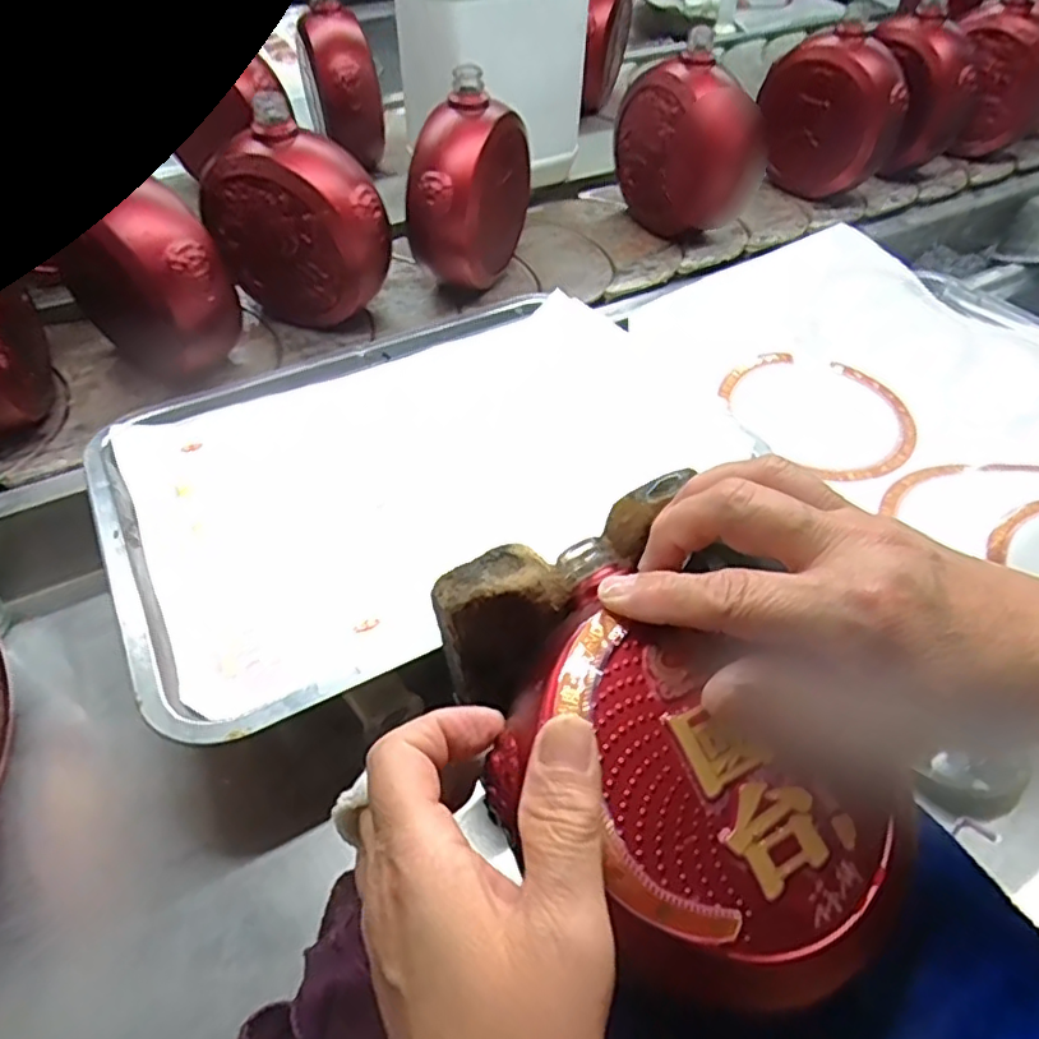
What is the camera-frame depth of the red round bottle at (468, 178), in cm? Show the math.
Edges: (482, 71), (435, 275)
Actual size parallel to the image plane ≈ 16.6 cm
Size in the image = √((482 − 435)² + (275 − 71)²) = 209 px
Focal length ≈ 720 px
Depth = focal length × actual size ÷ size in the image = 720 × 16.6 ÷ 209 = 57.2 cm
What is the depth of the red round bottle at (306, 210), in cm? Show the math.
Edges: (214, 155), (376, 294)
Actual size parallel to the image plane ≈ 16.0 cm
Size in the image = √((376 − 214)² + (294 − 155)²) = 213 px
Depth = focal length × actual size ÷ size in the image = 720 × 16.0 ÷ 213 = 54.1 cm
